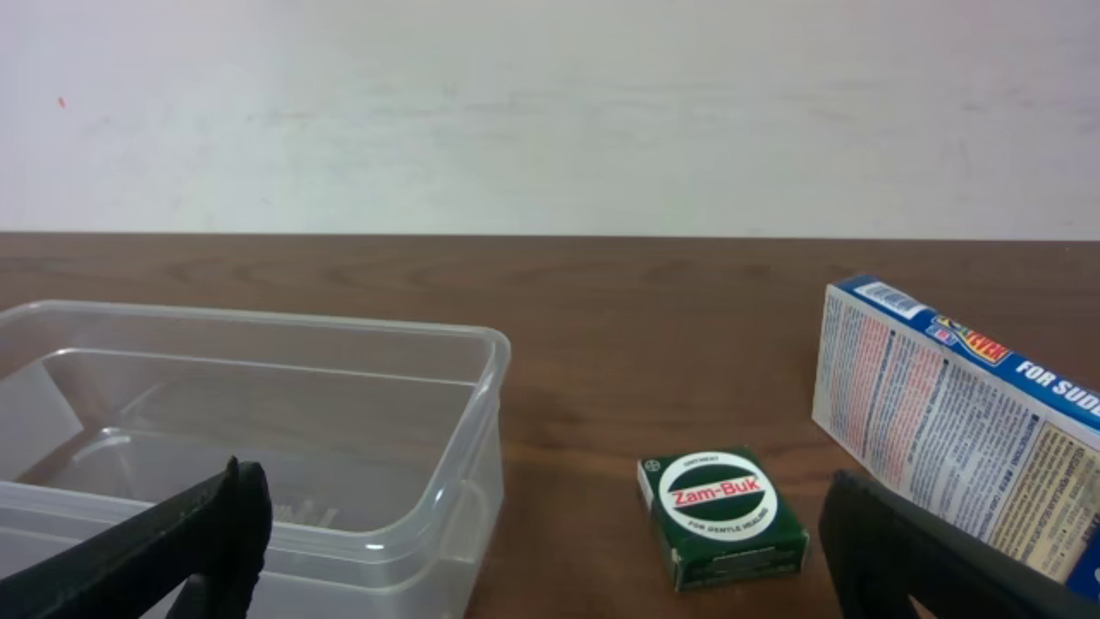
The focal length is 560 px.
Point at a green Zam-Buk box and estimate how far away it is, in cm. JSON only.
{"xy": [726, 509], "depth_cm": 26.6}
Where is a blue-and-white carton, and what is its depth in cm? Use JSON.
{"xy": [963, 437], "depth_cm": 24.8}
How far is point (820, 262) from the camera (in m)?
0.536
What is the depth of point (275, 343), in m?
0.308
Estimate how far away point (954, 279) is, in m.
0.490
